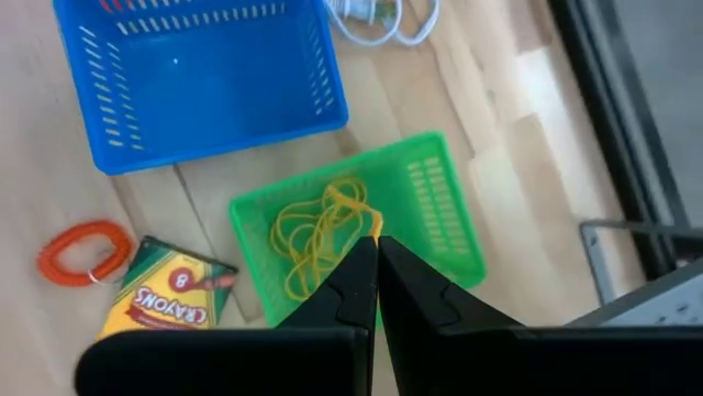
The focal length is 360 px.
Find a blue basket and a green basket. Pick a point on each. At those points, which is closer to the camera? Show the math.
Blue basket: pixel (205, 75), depth ≈ 26.9 cm
Green basket: pixel (406, 172), depth ≈ 29.9 cm
Comparison: 26.9 < 29.9
Answer: blue basket
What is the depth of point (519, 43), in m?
0.327
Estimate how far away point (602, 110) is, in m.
0.332
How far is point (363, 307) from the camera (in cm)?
6.5
